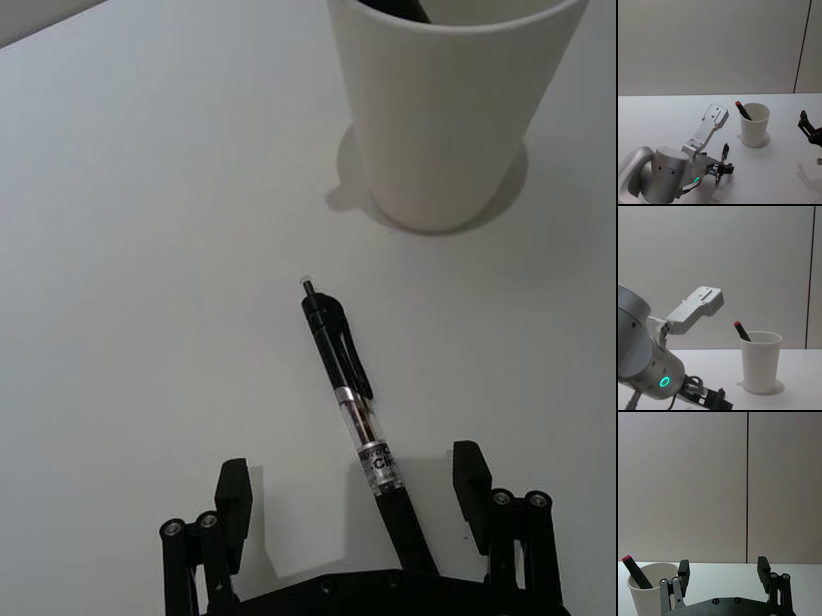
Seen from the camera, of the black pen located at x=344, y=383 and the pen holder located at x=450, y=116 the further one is the black pen.
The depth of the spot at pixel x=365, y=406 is 18.9 cm.
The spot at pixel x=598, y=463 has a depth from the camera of 17.8 cm.
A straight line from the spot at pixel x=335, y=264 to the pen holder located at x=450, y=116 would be 8.5 cm long.
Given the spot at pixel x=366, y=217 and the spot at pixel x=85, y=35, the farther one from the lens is the spot at pixel x=85, y=35.
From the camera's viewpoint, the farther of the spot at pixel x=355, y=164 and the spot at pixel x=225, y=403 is the spot at pixel x=355, y=164.
